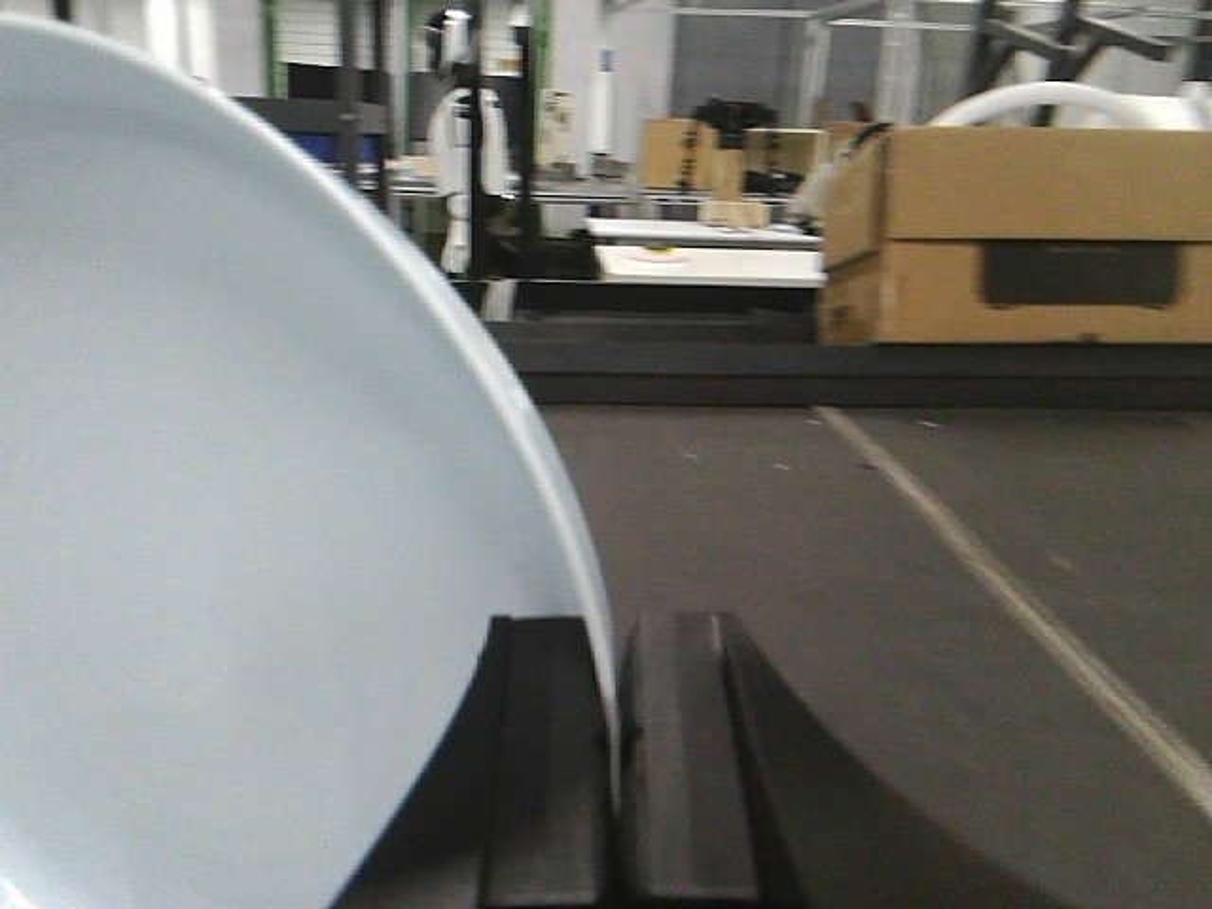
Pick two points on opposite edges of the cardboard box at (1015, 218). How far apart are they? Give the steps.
Actual span ≈ 25.7 cm
Opposite edges: (1015, 127), (1015, 341)
Span in pixels = 341 - 127 = 214 px
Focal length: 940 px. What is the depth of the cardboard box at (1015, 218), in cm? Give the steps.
Distance = focal length × actual span / span in pixels = 940 × 25.7 / 214 = 112.9 cm
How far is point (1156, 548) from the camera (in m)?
0.839
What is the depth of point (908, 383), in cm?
118.5
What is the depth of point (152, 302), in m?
0.145
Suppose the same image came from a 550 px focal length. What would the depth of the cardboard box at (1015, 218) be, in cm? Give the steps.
Distance = focal length × actual span / span in pixels = 550 × 25.7 / 214 = 66.1 cm
